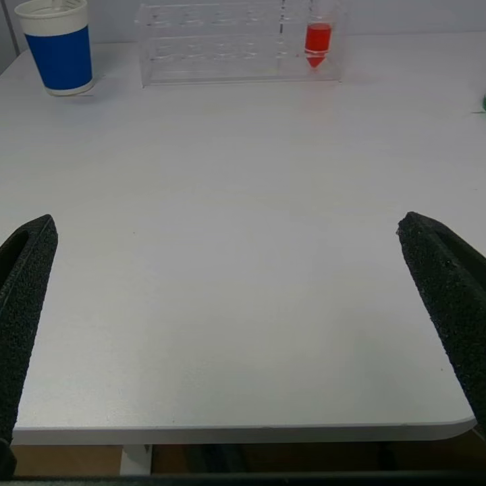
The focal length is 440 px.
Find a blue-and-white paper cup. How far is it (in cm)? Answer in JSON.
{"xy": [55, 22], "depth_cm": 46.0}
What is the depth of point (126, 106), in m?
0.48
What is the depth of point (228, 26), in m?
0.58
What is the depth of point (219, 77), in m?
0.53
